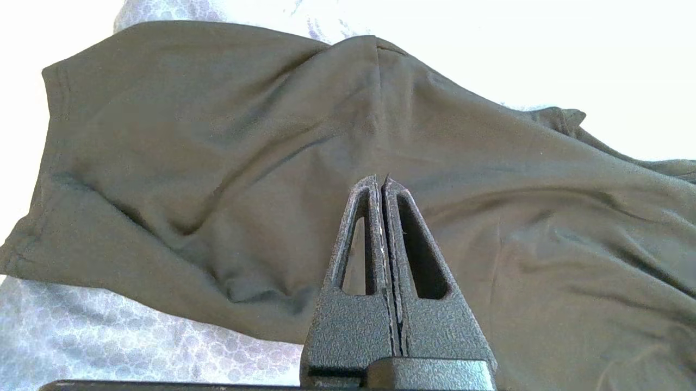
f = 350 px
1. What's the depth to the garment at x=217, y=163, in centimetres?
20.7
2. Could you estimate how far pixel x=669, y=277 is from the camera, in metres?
0.268
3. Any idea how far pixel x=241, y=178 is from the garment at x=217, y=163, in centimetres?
1.6
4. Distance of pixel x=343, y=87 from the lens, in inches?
8.8
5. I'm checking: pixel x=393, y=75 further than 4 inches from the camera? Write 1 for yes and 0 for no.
1
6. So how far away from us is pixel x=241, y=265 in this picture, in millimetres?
208
